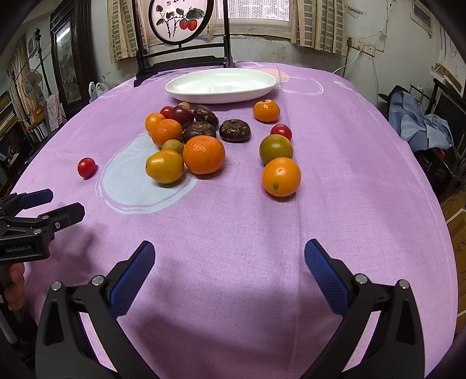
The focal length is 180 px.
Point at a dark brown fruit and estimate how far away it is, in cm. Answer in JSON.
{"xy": [233, 131], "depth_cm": 22.2}
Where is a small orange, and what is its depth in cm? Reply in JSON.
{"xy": [203, 153], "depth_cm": 17.2}
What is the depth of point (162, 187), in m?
0.185
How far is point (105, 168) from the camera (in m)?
0.214
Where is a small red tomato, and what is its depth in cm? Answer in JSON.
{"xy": [280, 129], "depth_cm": 21.5}
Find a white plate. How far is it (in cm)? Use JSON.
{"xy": [215, 86], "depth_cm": 39.6}
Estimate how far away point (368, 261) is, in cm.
11.2
